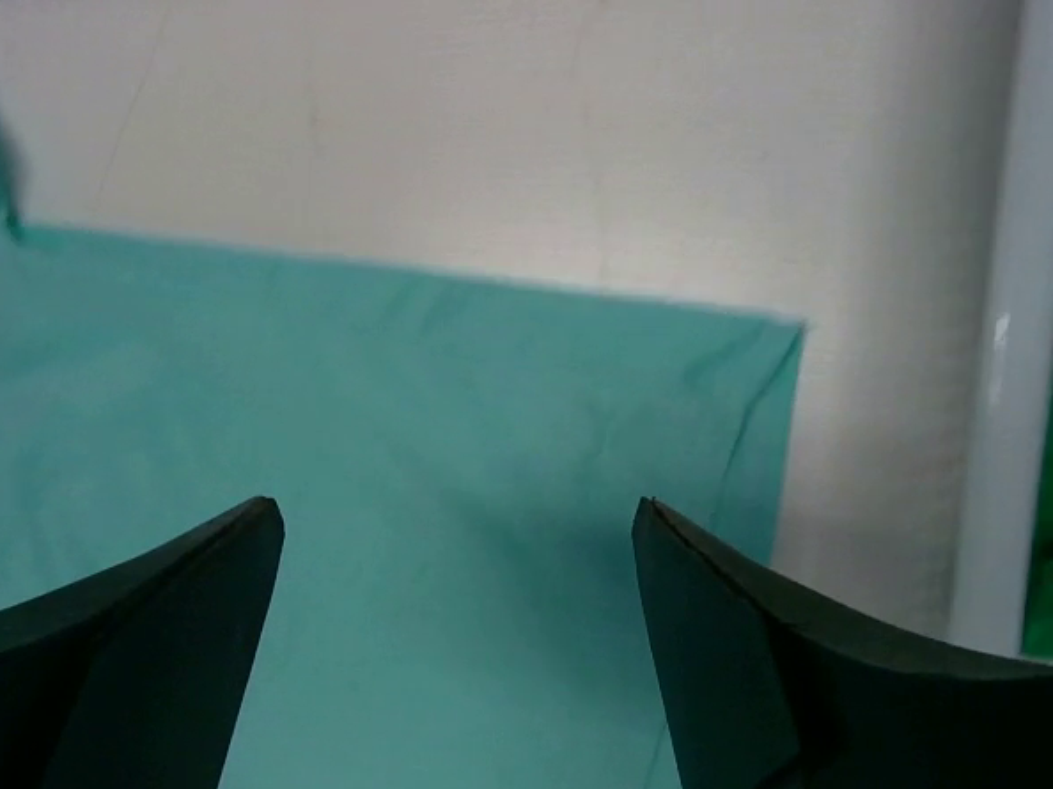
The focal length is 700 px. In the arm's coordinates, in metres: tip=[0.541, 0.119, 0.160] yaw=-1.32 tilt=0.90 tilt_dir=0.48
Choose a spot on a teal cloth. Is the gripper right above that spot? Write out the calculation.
Teal cloth: pixel (456, 438)
Going straight down, the gripper lands at: (567, 470)
Offset right in the image: about -0.047 m
Offset up in the image: about 0.012 m
Image right, in the arm's axes = (cos(yaw), sin(yaw)) = (cos(-1.32), sin(-1.32)) = (0.248, -0.969)
Image up, in the arm's axes = (-sin(yaw), cos(yaw)) = (0.969, 0.248)
Move = offset right * image right + offset up * image up = -0.047 * (0.248, -0.969) + 0.012 * (0.969, 0.248) = (0.000, 0.049) m
Target = tip + move = (0.541, 0.119) + (0.000, 0.049) = (0.541, 0.168) m
Length of the move = sqrt(0.000^2 + 0.049^2) = 0.049 m
Lined up (within 0.02 m)? 0.049 >= 0.02, so no
